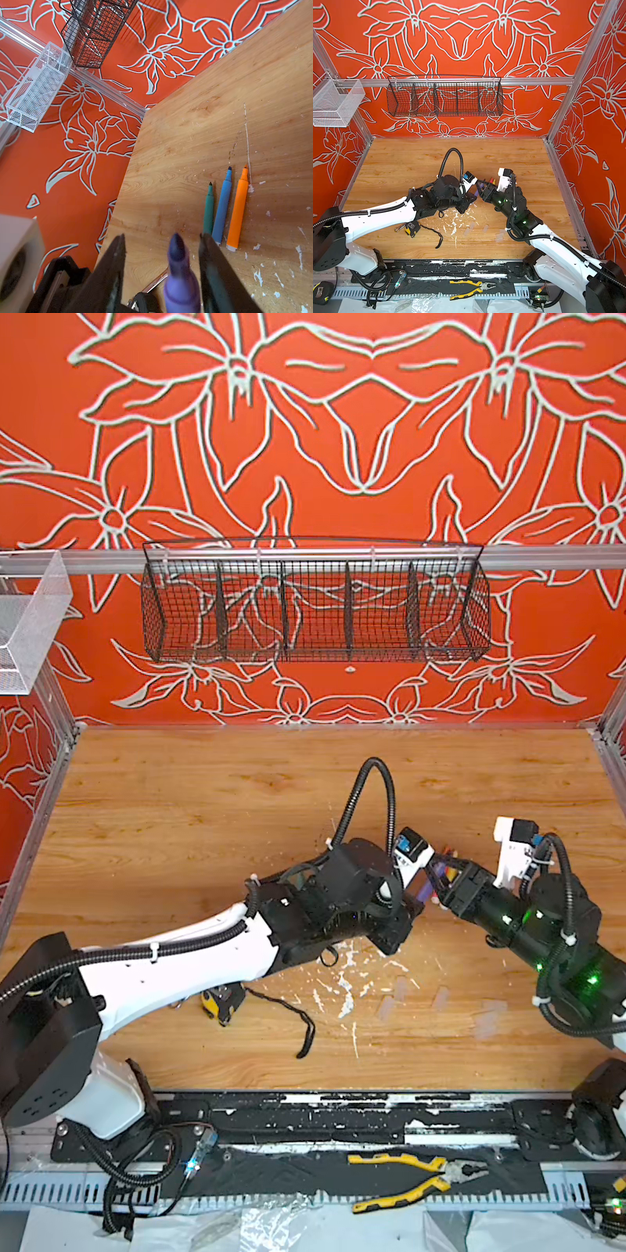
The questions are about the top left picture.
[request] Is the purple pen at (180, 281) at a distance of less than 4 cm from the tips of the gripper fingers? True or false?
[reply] True.
